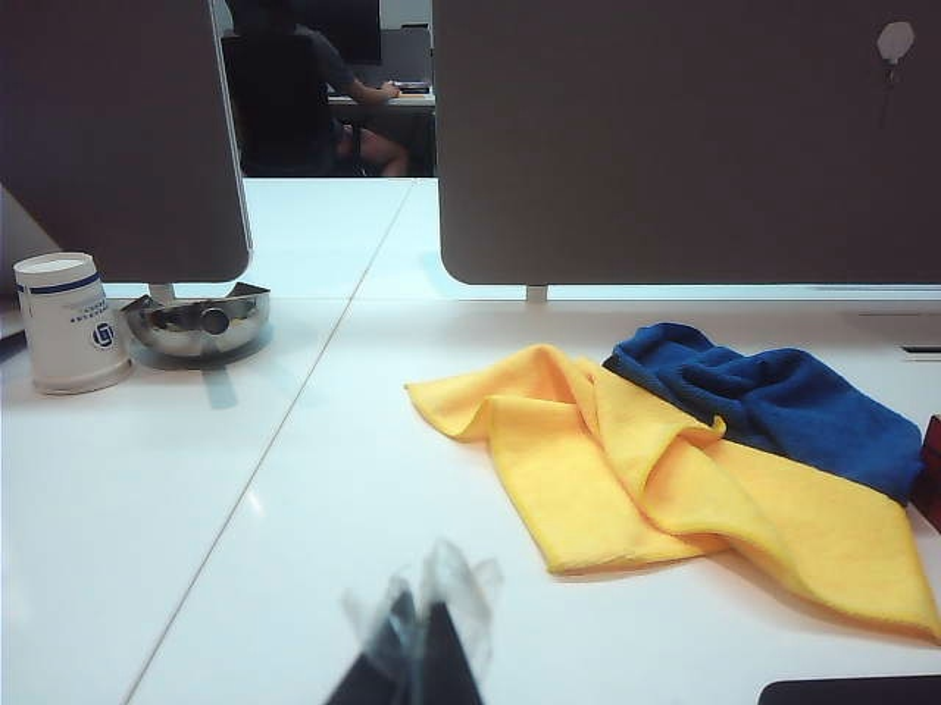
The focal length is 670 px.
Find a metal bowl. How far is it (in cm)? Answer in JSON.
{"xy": [208, 326], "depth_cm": 55.3}
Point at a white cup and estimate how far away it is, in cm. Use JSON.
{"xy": [77, 345], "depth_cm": 51.8}
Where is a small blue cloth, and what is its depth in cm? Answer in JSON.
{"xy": [785, 404], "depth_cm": 45.7}
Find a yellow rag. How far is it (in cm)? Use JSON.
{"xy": [619, 483], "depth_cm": 40.0}
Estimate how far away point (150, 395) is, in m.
0.524
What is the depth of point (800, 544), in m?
0.355
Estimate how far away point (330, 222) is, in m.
1.035
